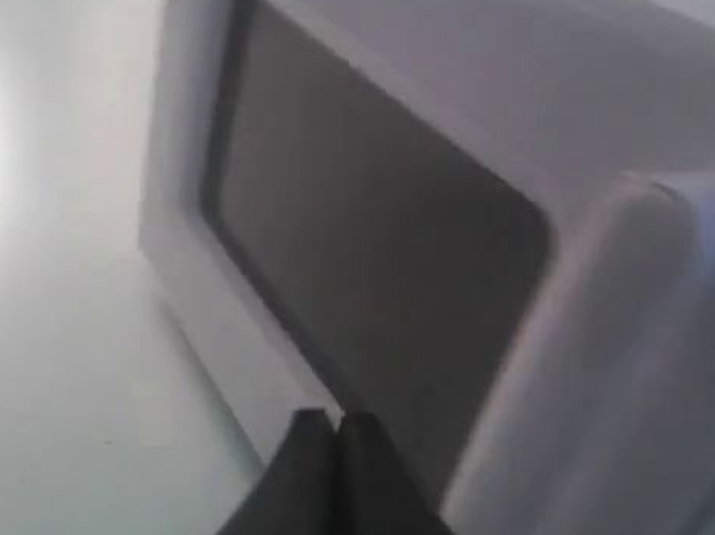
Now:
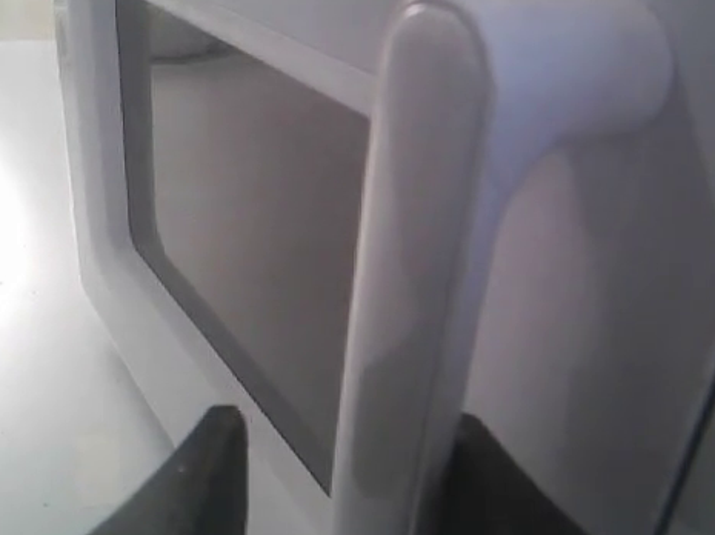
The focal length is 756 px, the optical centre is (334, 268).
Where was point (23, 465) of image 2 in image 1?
[81, 405]
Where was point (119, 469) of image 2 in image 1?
[163, 415]
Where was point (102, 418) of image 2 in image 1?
[144, 369]
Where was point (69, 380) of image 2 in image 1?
[112, 332]
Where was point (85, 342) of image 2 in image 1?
[121, 297]
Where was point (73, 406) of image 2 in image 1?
[117, 356]
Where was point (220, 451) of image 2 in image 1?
on the gripper
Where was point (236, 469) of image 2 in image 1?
on the gripper
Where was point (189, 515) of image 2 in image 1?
on the gripper
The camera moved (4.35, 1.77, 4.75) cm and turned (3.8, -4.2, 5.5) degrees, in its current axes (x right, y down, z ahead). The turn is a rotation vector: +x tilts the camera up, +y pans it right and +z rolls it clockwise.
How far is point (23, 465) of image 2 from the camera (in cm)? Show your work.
In image 1: (81, 405)
Lens distortion: small
Corrected for the turn = (81, 405) rotated by (-3.8, 4.2, -5.5) degrees = (154, 475)
Disparity in x = 154 - 23 = 131 px
Pixels from centre = 154 - 334 = -180 px
Depth = (focal length * move right - pixels from centre * move ahead) / disparity = (756 * 4.35 - (-180) * 4.75) / 131 = (3288.6 - (-855)) / 131 = 4143.6 / 131 = 31.6 cm
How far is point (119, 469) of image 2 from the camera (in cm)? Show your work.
In image 1: (163, 415)
Lens distortion: small
Corrected for the turn = (163, 415) rotated by (-3.8, 4.2, -5.5) degrees = (235, 479)
Disparity in x = 235 - 119 = 116 px
Pixels from centre = 235 - 334 = -99 px
Depth = (focal length * move right - pixels from centre * move ahead) / disparity = (756 * 4.35 - (-99) * 4.75) / 116 = (3288.6 - (-470.25)) / 116 = 3758.85 / 116 = 32.4 cm
